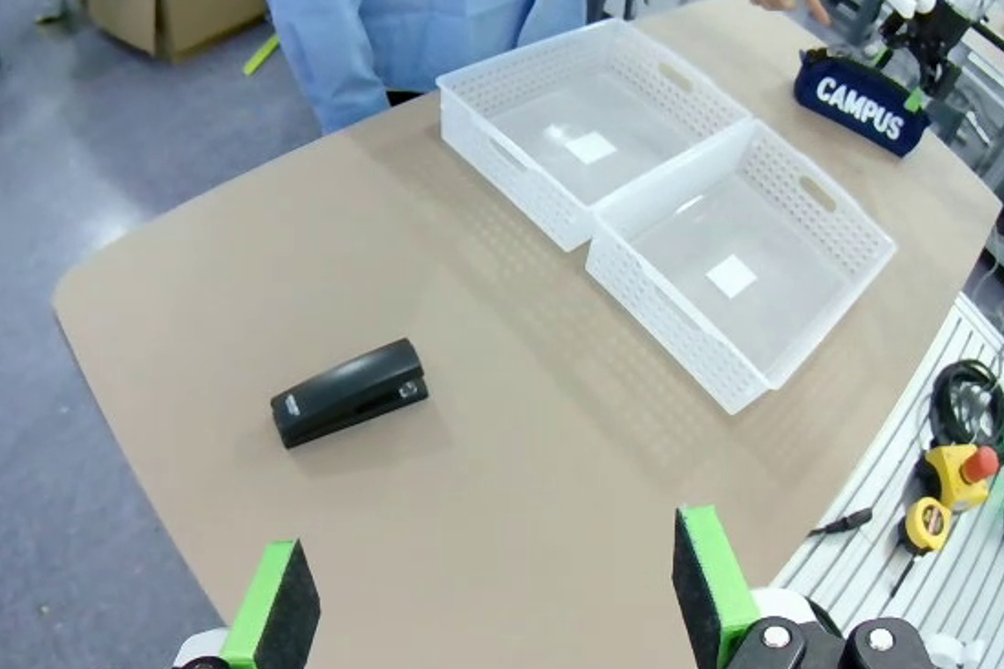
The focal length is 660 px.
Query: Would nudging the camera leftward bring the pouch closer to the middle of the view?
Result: no
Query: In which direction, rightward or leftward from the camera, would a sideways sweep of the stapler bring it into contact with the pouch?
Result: rightward
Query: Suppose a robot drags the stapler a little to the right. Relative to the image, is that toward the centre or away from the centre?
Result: toward the centre
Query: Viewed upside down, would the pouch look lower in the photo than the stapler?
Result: yes
